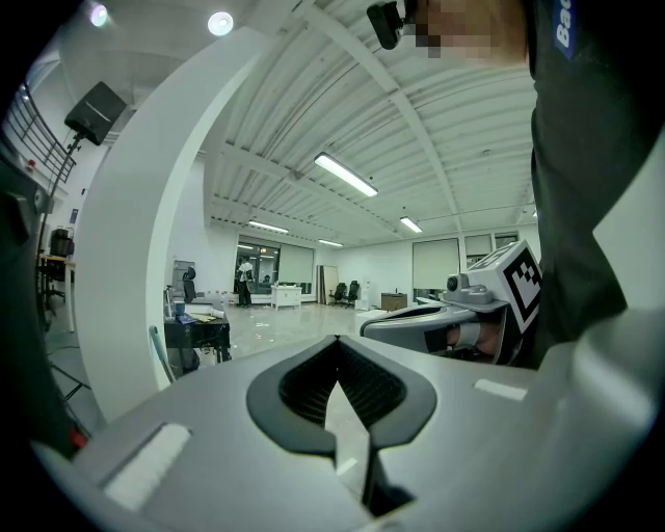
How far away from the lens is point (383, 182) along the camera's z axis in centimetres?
258.5

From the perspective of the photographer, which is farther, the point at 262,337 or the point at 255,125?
the point at 262,337

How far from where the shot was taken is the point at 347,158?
2.065 metres

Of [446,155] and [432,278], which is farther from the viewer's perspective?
[432,278]

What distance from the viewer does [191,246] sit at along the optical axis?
157.29 inches

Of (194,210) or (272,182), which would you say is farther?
(194,210)

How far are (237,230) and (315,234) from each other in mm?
2717

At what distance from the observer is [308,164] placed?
2221 millimetres

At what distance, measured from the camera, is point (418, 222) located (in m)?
3.952

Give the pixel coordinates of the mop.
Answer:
[158, 350]

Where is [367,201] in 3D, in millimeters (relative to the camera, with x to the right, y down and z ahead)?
(712, -1309, 3293)

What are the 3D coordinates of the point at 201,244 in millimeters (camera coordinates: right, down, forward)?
(-4411, -505, 4196)

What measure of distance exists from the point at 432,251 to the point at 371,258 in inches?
83.51

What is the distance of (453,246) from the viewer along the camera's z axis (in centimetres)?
420.5

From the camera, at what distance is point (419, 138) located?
4.384 ft

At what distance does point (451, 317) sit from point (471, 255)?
551.0 cm

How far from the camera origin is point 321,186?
2.783 metres

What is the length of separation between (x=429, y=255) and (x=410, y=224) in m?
1.757
